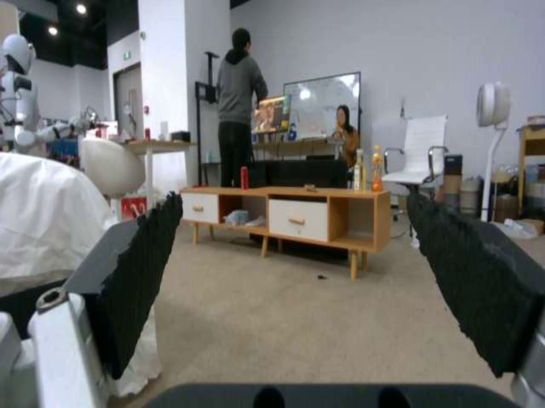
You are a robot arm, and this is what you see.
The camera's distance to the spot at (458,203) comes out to 3.29 meters.
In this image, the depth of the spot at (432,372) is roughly 0.88 meters.
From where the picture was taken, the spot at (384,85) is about 4.12 meters away.
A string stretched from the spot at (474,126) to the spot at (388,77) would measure 1.23 meters.
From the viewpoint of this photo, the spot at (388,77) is 4.08 meters away.
